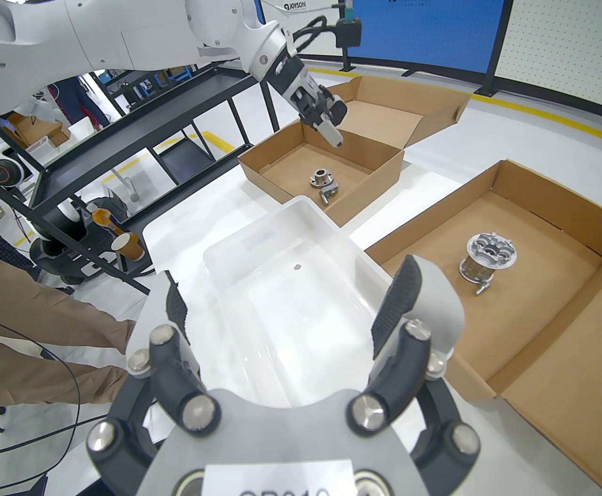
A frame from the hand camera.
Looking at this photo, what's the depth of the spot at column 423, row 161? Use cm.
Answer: Approximately 134.9 cm.
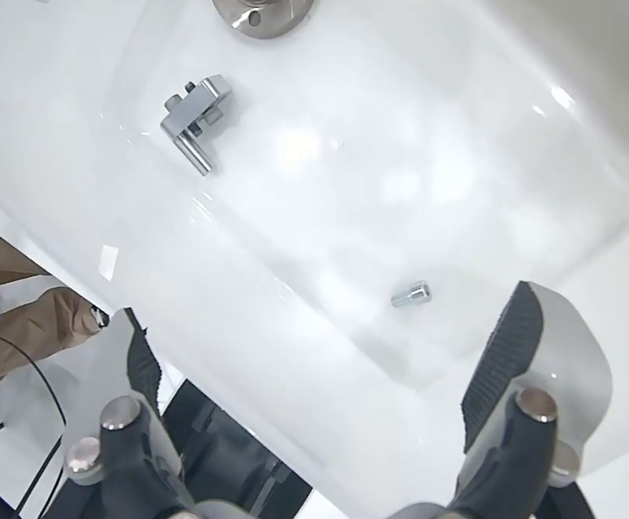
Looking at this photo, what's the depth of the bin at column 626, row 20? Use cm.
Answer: Approximately 14.8 cm.
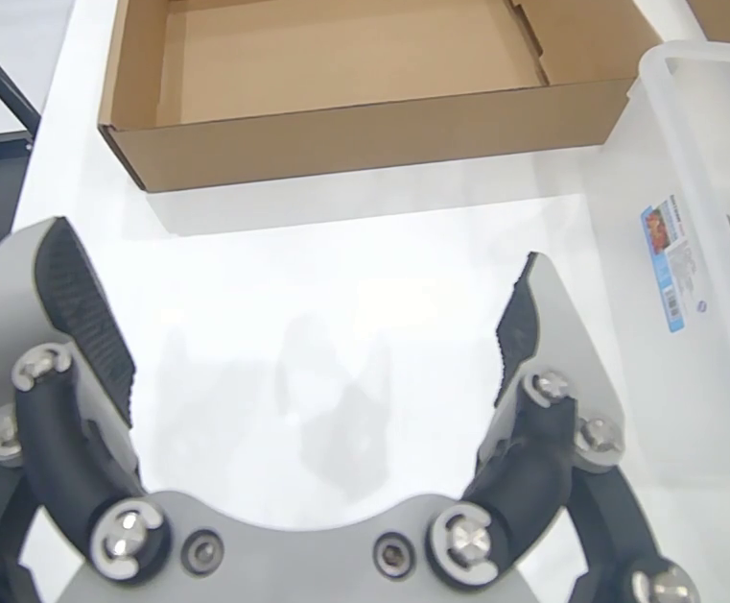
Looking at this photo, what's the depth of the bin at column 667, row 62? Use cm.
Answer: Approximately 22.7 cm.
